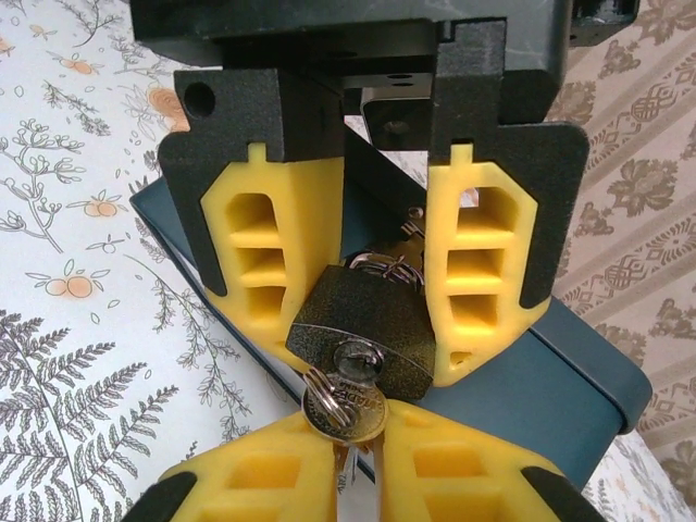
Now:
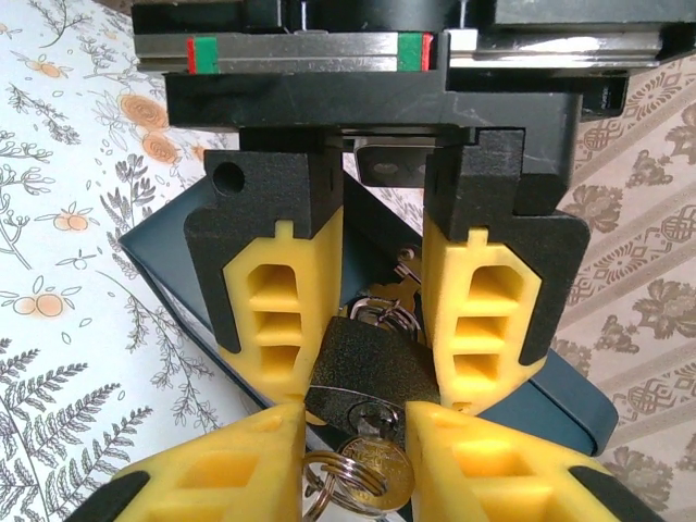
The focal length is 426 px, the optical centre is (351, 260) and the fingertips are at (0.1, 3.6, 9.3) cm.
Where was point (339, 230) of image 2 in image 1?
[339, 180]
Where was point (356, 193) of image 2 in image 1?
[363, 150]
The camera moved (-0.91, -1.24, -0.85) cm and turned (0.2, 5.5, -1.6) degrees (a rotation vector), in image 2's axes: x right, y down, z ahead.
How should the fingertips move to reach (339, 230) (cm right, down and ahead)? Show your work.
In image 1: (339, 180)
Lens distortion: small
Without the rotation = (339, 180) rotated by (-0.2, -5.5, 1.6) degrees = (300, 180)
Shift in y = 180 - 230 = -50 px
Pixels from centre = 180 - 260 = -80 px
Depth = (focal length * move down - pixels from centre * move ahead) / shift = (426 * (-1.24) - (-80) * (-0.85)) / (-50) = (-528.24 - 68) / (-50) = -596.24 / (-50) = 11.9 cm
Right of the camera = (x - centre x) * depth / focal length = (339 - 351) * 11.9 / 426 = -0.3 cm
Down from the camera = (y - centre y) * depth / focal length = (230 - 260) * 11.9 / 426 = -0.8 cm
Offset = (right, down, depth) - fingertips = (-0.3, -0.8, 11.9) - (0.1, 3.6, 9.3) = (-0.4, -4.4, 2.6) cm
Would the fingertips close on that exact spot? no
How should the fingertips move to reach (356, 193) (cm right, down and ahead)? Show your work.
In image 1: (363, 150)
Lens distortion: small
Without the rotation = (363, 150) rotated by (-0.2, -5.5, 1.6) degrees = (325, 151)
Shift in y = 151 - 193 = -42 px
Pixels from centre = 151 - 260 = -109 px
Depth = (focal length * move down - pixels from centre * move ahead) / shift = (426 * (-1.24) - (-109) * (-0.85)) / (-42) = (-528.24 - 92.65) / (-42) = -620.89 / (-42) = 14.8 cm
Right of the camera = (x - centre x) * depth / focal length = (356 - 351) * 14.8 / 426 = 0.2 cm
Down from the camera = (y - centre y) * depth / focal length = (193 - 260) * 14.8 / 426 = -2.3 cm
Offset = (right, down, depth) - fingertips = (0.2, -2.3, 14.8) - (0.1, 3.6, 9.3) = (0.1, -5.9, 5.5) cm
Would the fingertips close on that exact spot? no
